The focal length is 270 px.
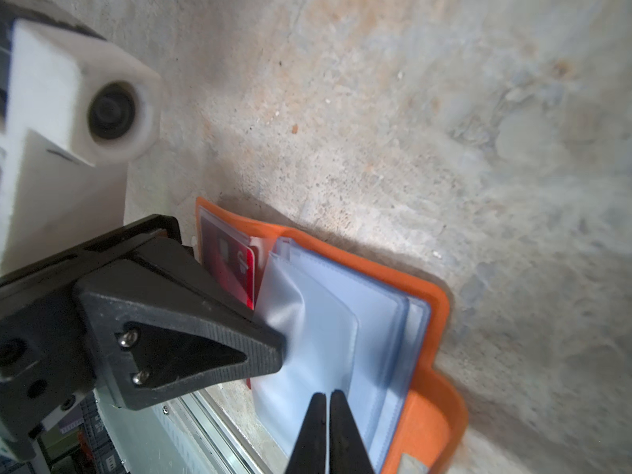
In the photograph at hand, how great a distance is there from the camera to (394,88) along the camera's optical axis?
0.288 ft

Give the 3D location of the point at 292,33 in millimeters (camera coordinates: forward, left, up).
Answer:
(110, 9, 74)

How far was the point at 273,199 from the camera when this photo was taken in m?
0.132

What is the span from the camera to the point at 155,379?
0.120 meters

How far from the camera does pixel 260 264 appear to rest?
129mm

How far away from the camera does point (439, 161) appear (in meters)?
0.083

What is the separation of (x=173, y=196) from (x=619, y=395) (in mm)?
236

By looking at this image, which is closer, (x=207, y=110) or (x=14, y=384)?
(x=14, y=384)

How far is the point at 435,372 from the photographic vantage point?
0.304 feet

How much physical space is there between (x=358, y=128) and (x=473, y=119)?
0.037 metres

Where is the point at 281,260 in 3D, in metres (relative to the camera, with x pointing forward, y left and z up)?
(0.118, 0.015, -0.010)

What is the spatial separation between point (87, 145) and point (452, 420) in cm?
15.0

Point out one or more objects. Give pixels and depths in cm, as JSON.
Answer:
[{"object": "card holder", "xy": [439, 328], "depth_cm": 8.8}]

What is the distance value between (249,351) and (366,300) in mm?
54

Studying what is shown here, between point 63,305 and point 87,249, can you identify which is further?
point 87,249

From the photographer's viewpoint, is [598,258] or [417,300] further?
[417,300]

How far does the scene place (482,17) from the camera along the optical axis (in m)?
0.071

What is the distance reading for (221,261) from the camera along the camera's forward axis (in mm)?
148
